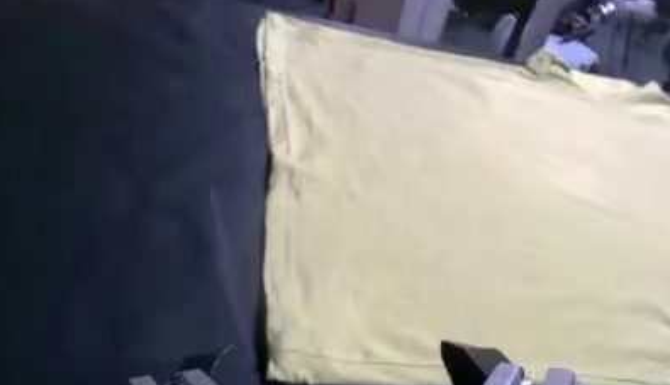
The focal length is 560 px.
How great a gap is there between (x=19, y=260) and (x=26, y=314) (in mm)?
36

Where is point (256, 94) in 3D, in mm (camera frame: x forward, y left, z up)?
(479, 67, 83)

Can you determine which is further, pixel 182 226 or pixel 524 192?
pixel 524 192

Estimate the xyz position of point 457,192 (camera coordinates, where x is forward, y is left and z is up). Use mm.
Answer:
(426, -92, 0)

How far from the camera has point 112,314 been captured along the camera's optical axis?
0.260 meters

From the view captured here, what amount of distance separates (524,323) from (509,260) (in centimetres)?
5.6

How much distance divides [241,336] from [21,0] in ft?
1.404

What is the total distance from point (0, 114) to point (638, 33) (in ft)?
15.549

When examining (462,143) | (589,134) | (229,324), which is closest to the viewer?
(229,324)

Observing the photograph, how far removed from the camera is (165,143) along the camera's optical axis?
388 mm

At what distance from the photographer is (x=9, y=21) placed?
0.480 meters

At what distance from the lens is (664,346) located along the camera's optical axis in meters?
0.337

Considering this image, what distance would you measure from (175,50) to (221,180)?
19.8 cm

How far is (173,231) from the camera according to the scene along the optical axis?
0.317m

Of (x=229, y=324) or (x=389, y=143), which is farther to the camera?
(x=389, y=143)

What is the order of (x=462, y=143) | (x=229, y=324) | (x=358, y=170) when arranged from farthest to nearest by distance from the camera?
1. (x=462, y=143)
2. (x=358, y=170)
3. (x=229, y=324)

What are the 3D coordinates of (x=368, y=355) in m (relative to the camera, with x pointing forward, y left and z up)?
(0.278, -0.017, -0.082)

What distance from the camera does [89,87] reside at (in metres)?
0.422

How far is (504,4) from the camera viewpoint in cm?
392.7

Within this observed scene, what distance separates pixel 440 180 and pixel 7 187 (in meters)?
0.294

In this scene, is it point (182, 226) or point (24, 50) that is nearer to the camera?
point (182, 226)

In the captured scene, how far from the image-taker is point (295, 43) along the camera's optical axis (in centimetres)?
58.2

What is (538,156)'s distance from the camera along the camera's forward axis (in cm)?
50.9
